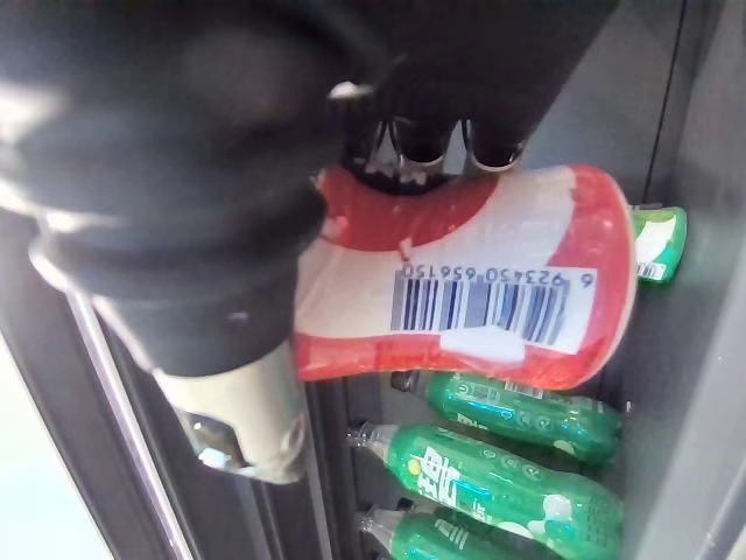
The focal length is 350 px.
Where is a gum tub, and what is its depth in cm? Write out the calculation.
Position in the image: (465, 292)
Edges: (466, 177), (466, 369)
Size in the image = 369 − 177 = 192 px
True size ≈ 4.9 cm
Distance = focal length × true size ÷ size in the image = 350 × 4.9 ÷ 192 = 8.9 cm
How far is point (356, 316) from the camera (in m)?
0.088
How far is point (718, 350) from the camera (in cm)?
12.6
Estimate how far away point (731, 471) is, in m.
0.106
